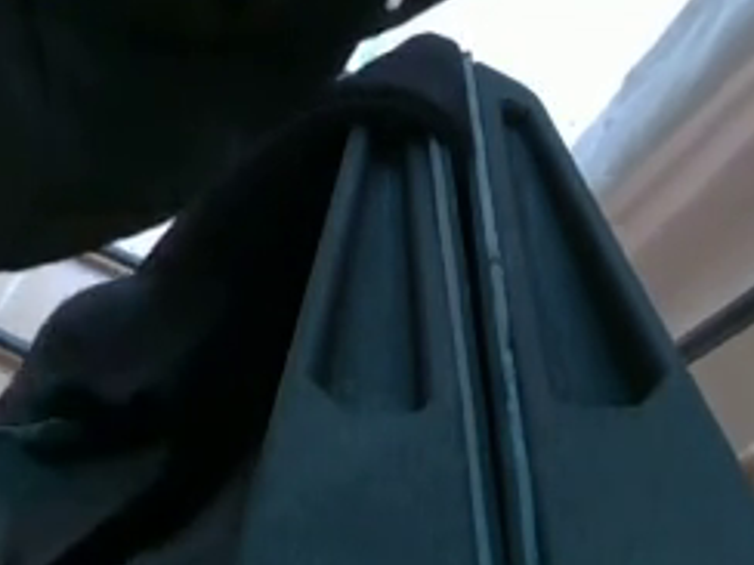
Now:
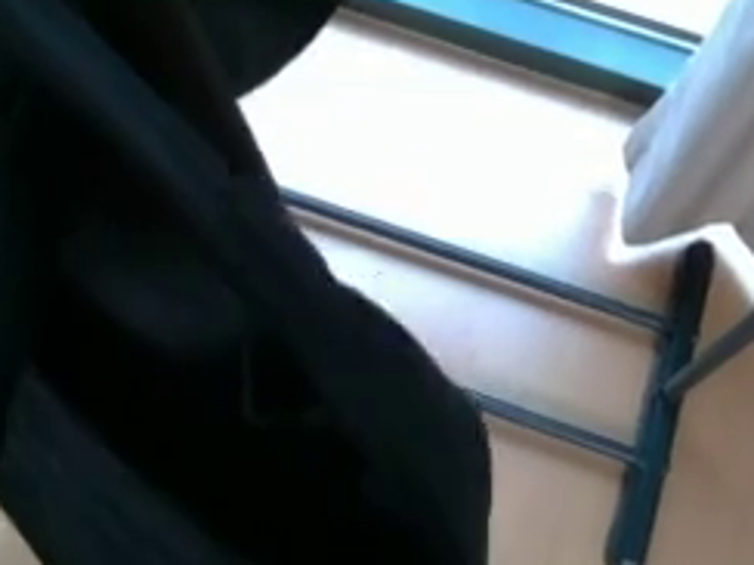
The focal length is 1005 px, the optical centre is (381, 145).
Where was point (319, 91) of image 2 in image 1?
hidden
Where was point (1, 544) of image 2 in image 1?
out of view
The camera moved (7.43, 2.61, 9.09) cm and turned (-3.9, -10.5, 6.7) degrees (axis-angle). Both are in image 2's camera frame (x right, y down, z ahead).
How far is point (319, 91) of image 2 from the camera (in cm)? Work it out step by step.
Same point in image 1: hidden, so can't triangulate
Estimated depth ~ 134.5 cm
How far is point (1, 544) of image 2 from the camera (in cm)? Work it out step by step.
Same point in image 1: out of view, so can't triangulate
Estimated depth ~ 109.2 cm
